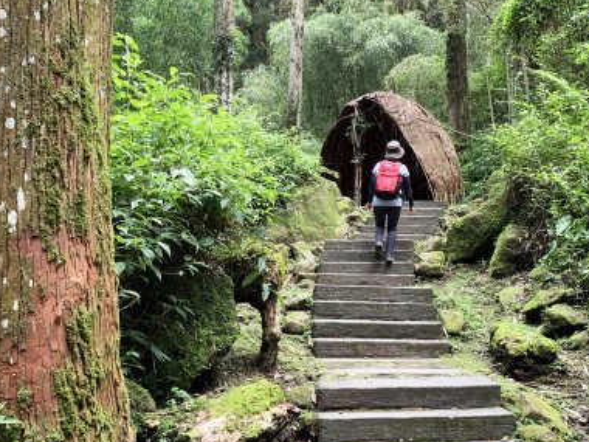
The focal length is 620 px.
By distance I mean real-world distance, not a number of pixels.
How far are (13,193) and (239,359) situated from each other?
3.32 metres

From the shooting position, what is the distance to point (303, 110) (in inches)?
744

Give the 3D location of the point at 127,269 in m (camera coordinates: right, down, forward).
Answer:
(-1.00, 0.29, 3.86)

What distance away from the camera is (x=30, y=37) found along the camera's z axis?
249cm

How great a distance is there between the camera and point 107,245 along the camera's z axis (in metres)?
2.78

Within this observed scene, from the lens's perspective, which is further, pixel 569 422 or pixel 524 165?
pixel 524 165

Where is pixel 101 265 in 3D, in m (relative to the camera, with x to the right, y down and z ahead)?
(-0.81, 0.19, 2.70)

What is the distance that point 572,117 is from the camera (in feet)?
26.2

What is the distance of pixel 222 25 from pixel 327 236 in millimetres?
4743

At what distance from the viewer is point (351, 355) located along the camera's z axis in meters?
6.32

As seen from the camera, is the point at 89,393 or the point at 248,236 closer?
the point at 89,393

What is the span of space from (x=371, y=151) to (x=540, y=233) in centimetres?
816

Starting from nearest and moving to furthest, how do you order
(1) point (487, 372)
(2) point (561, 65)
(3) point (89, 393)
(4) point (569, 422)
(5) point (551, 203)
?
(3) point (89, 393) < (4) point (569, 422) < (1) point (487, 372) < (5) point (551, 203) < (2) point (561, 65)

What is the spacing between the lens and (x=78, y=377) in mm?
2520

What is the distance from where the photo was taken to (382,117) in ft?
45.4

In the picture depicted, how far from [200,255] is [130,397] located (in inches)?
46.7

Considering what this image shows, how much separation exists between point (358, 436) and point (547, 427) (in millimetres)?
1453

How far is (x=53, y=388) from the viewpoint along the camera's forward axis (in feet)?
8.00

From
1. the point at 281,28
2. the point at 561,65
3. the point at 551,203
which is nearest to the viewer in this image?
the point at 551,203

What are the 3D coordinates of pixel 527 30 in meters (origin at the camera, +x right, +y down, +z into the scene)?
(4.26, -3.49, 10.87)

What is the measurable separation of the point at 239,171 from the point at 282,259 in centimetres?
100

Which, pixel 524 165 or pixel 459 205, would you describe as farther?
pixel 459 205

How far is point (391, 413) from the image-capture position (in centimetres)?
475
